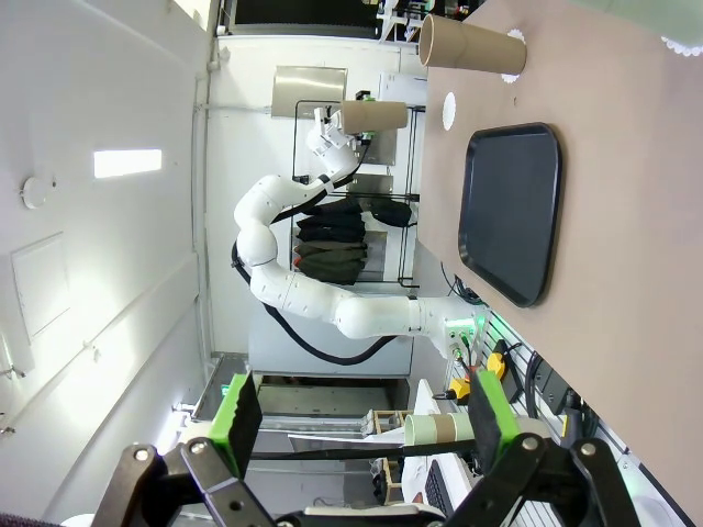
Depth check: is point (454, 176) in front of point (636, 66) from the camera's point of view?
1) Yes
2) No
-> 2
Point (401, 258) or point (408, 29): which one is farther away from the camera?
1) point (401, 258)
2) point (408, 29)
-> 1
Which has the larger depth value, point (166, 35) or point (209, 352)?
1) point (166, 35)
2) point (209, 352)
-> 2
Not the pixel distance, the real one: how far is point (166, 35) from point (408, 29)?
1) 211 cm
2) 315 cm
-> 1
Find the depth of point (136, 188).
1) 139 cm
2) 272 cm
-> 2
